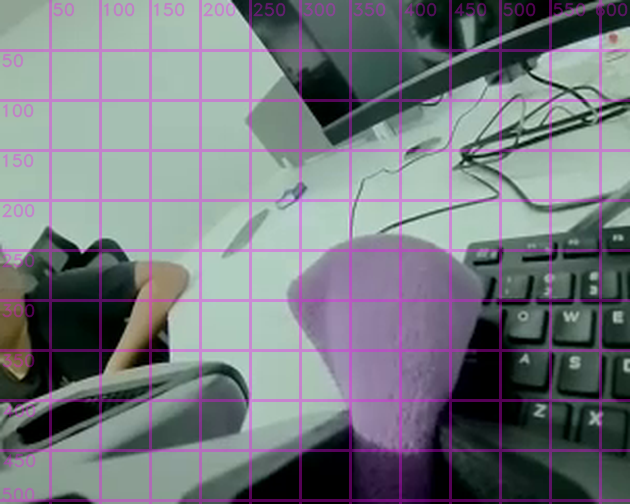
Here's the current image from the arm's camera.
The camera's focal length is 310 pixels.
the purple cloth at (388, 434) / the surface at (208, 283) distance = 621 mm
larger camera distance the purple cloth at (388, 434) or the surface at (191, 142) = the surface at (191, 142)
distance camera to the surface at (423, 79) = 172 mm
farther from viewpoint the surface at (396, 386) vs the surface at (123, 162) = the surface at (123, 162)
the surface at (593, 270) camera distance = 96 mm
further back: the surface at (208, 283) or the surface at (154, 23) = the surface at (154, 23)
